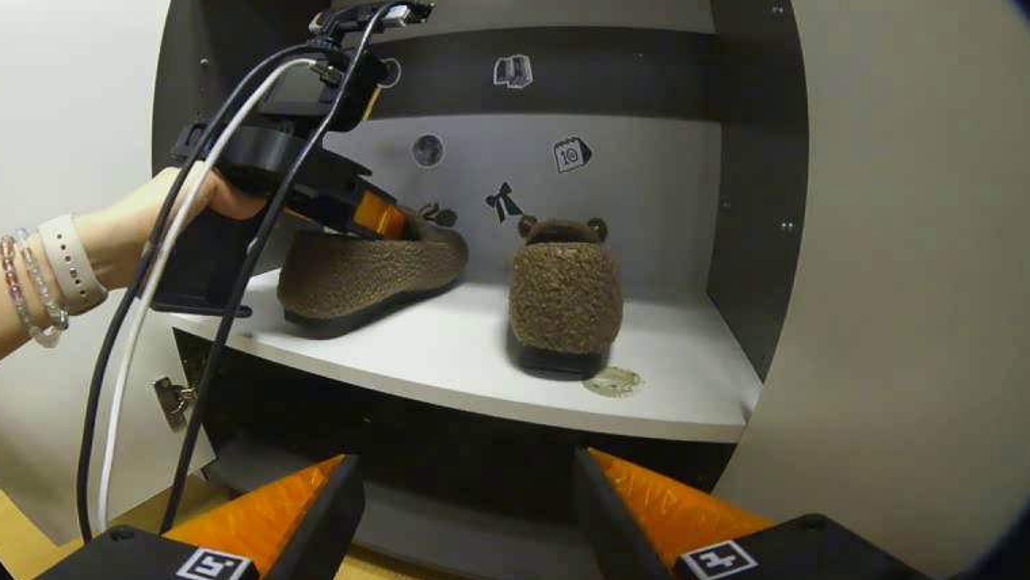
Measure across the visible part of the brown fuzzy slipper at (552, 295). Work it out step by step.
Real size ≈ 6.8 cm
Opposite edges: (509, 294), (622, 298)
Size in the image = √((622 − 509)² + (298 − 294)²) = 113 px
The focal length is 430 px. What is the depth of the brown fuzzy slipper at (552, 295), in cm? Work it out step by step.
Depth = focal length × real size / size in the image = 430 × 6.8 / 113 = 25.9 cm
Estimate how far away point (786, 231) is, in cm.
20.9
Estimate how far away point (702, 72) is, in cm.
36.9
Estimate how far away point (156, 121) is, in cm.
30.0
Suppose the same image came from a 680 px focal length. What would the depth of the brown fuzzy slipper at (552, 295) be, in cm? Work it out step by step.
Depth = focal length × real size / size in the image = 680 × 6.8 / 113 = 40.9 cm
